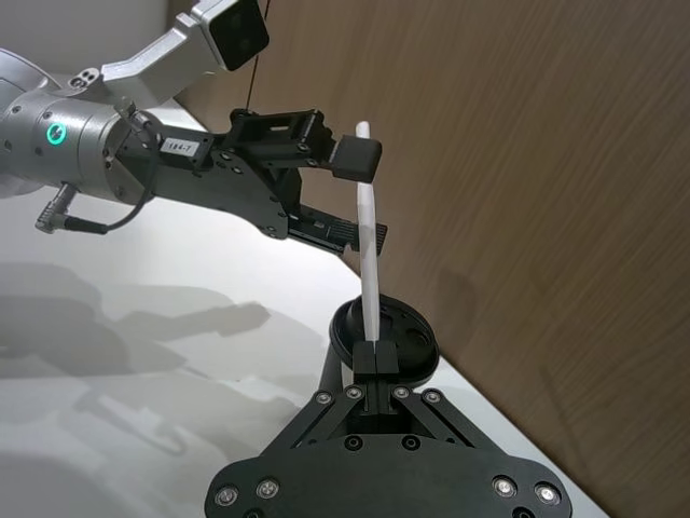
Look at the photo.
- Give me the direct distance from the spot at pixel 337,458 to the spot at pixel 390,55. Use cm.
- roughly 46.1 centimeters
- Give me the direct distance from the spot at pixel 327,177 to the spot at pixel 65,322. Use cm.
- roughly 35.4 centimeters
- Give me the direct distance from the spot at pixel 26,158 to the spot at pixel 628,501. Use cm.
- roughly 53.5 centimeters
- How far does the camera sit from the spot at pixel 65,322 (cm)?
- That's 36.8 centimeters.
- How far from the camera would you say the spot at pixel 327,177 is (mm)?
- Somewhere near 589 millimeters.
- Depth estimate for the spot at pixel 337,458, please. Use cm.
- It's 11.5 centimeters away.
